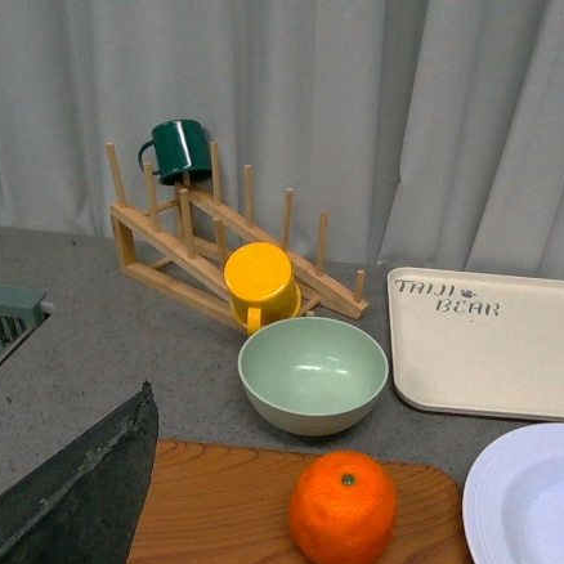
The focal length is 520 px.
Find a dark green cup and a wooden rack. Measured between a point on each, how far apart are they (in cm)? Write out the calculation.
Dark green cup: pixel (180, 147), depth ≈ 66.7 cm
Wooden rack: pixel (219, 237), depth ≈ 55.6 cm
Gap in the image plane ≈ 15.3 cm
Depth gap = 66.7 − 55.6 = 11.1 cm
Total distance = √(gap in the image plane² + depth gap²) = √(15.3² + 11.1²) = 18.9 cm
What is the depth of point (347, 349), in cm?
51.9
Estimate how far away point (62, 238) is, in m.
0.79
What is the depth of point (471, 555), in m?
0.35
